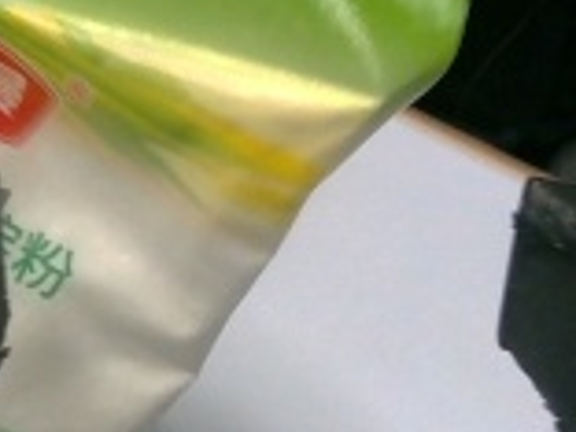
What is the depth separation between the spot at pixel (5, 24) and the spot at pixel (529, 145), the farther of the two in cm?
169.5
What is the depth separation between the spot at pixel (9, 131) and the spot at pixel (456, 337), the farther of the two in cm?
27.8
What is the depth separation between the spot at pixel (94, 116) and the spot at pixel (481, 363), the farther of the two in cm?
27.0
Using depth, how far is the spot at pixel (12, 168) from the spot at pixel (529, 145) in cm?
178.4
